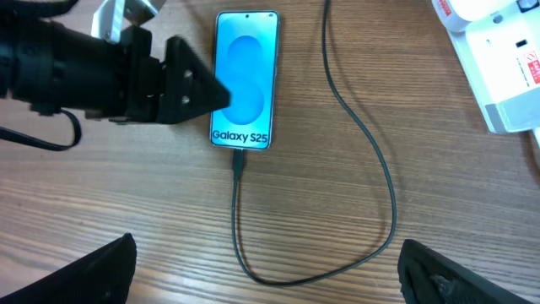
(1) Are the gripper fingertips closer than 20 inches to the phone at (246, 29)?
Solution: yes
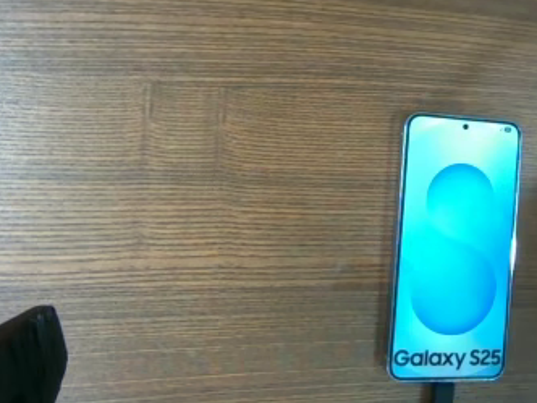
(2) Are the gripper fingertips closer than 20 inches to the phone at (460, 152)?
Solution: yes
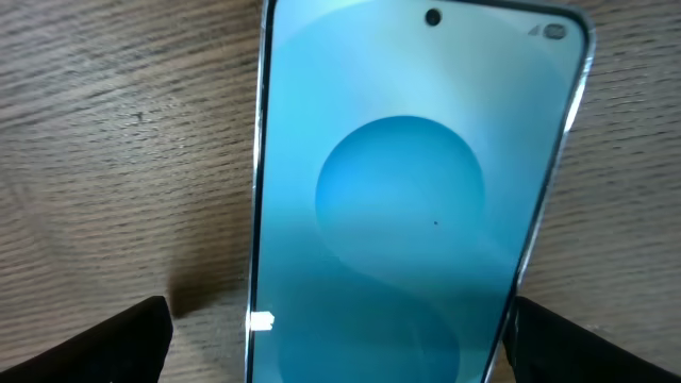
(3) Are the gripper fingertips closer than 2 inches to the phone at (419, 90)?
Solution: no
